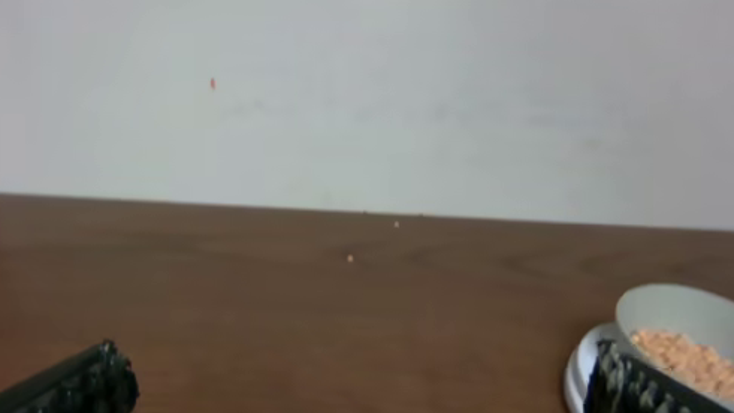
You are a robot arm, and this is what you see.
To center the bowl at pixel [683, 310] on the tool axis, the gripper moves 25.9 cm to the right and 17.5 cm down.
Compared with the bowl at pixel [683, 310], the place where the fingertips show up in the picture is lower.
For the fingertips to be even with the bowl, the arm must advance 24.4 cm.
